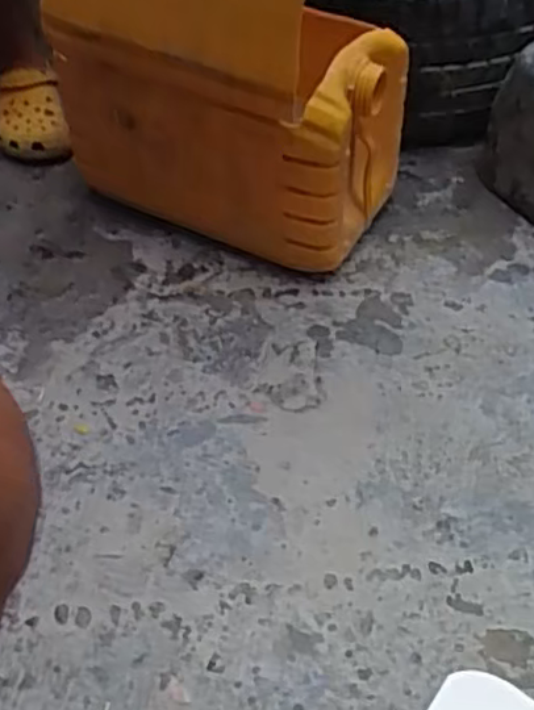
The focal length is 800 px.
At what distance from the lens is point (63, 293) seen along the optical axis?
3.292 ft

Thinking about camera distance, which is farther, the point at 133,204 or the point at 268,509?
the point at 133,204

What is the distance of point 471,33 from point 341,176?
336 millimetres

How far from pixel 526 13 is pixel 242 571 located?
0.848m

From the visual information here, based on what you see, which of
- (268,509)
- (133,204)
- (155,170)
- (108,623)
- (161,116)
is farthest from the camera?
(133,204)

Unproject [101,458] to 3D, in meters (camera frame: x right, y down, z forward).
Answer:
(-0.173, 0.108, 0.845)

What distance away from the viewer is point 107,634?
0.723m

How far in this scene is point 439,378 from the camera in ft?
2.983

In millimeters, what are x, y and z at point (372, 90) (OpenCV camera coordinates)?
(118, -296, 883)

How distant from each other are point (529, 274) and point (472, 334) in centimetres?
14.0

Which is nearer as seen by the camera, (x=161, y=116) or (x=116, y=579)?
(x=116, y=579)

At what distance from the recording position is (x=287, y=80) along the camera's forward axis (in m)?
0.845

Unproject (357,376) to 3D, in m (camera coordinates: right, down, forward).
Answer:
(0.103, 0.025, 0.910)

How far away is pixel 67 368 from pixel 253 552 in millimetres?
311

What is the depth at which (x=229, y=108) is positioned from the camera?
0.843 metres

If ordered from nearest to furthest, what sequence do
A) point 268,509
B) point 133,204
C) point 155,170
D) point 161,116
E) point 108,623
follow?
point 108,623
point 268,509
point 161,116
point 155,170
point 133,204

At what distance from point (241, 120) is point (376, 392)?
0.333 metres

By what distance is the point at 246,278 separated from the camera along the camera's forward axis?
101.7 centimetres

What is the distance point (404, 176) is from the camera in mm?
1177

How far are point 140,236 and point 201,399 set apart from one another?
29.6cm

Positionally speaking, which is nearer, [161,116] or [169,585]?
[169,585]

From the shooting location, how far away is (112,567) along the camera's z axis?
766 mm

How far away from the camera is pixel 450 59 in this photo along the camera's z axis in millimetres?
1052
